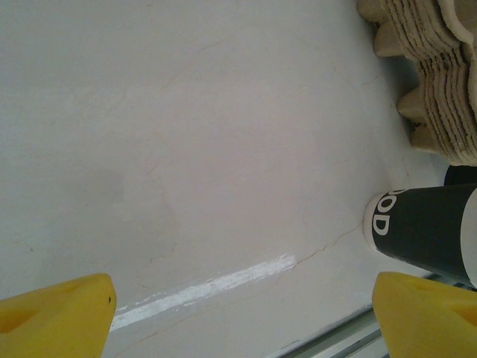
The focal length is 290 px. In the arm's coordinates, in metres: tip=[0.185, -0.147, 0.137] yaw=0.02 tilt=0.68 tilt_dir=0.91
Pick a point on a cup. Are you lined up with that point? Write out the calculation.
Cup: at (425, 232)
Where the gripper would land if lowered straight down: (163, 239)
Gap right in the image ~ 0.189 m
Gap up in the image ~ 0.000 m
Image right, in the arm's axes = (cos(yaw), sin(yaw)) = (cos(0.02), sin(0.02)) = (1.000, 0.020)
Image up, in the arm's axes = (-sin(yaw), cos(yaw)) = (-0.020, 1.000)
Move = gap right * image right + gap up * image up = 0.189 * (1.000, 0.020) + 0.000 * (-0.020, 1.000) = (0.189, 0.004) m
Goal = tip + move = (0.185, -0.147) + (0.189, 0.004) = (0.374, -0.143) m
Length of the move = sqrt(0.189**2 + 0.004**2) = 0.189 m
Lined up (within 0.02 m)? 0.189 >= 0.02, so no
